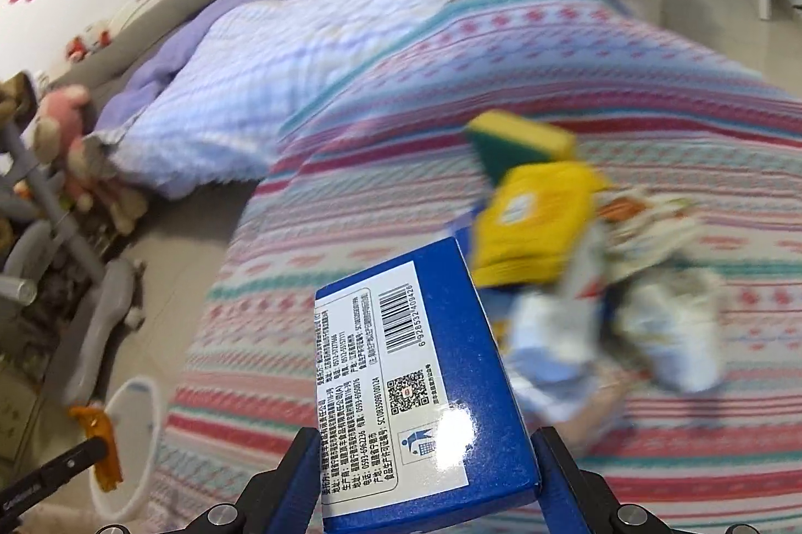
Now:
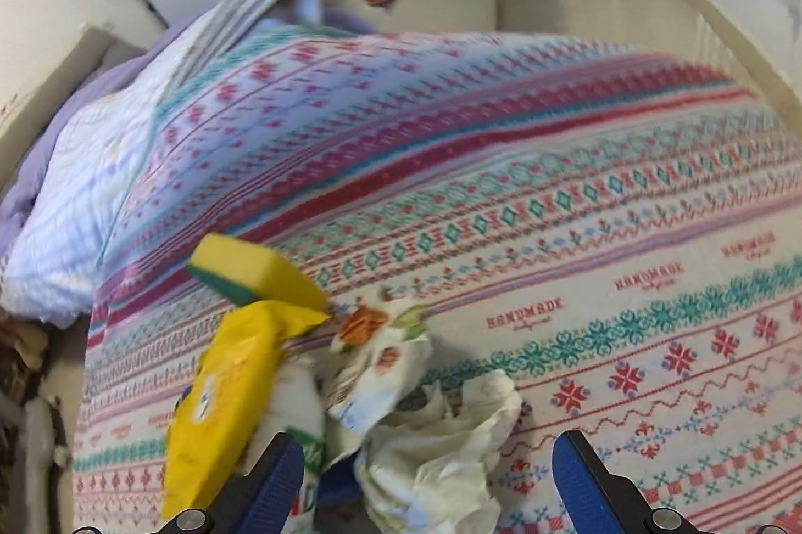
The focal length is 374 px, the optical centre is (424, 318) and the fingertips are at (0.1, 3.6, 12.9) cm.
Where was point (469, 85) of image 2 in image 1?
[697, 85]
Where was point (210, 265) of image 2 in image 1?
[497, 129]
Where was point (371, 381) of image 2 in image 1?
[666, 225]
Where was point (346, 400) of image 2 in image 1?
[632, 240]
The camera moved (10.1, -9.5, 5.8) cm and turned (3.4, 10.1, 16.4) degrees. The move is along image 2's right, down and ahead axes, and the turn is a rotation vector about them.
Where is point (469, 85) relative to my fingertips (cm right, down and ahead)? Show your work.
Same point in image 1: (697, 85)
Lens distortion: too large to triangulate
Depth by eye ≈ 20.1 cm
Right of the camera ≈ 2.9 cm
Down from the camera ≈ -14.6 cm
From the fingertips = (right, down, depth) − fingertips = (2.9, -14.6, 20.1) − (0.1, 3.6, 12.9) = (2.8, -18.2, 7.2) cm
Between the fingers? no
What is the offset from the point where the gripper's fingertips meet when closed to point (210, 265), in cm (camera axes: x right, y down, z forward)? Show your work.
Same point in image 1: (497, 129)
Lens distortion: too large to triangulate
Depth by eye ≈ 20.0 cm
Right of the camera ≈ -13.0 cm
Down from the camera ≈ -3.2 cm
From the fingertips = (right, down, depth) − fingertips = (-13.0, -3.2, 20.0) − (0.1, 3.6, 12.9) = (-13.1, -6.8, 7.1) cm
Between the fingers? no
